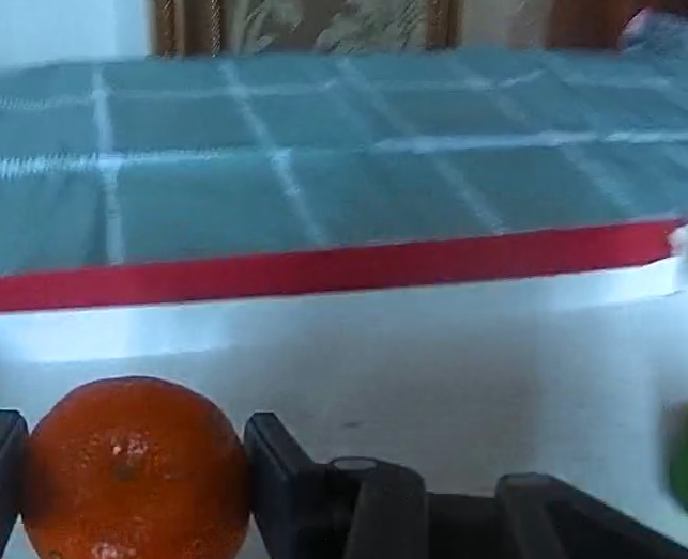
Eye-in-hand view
Query: I'd like the distance from the camera to the spot at pixel (686, 29).
Result: 103.7cm
Query: I'd like the distance from the camera to the spot at pixel (202, 276).
Result: 26.9cm
Query: I'd like the distance from the camera to the spot at pixel (310, 25).
Result: 84.3cm
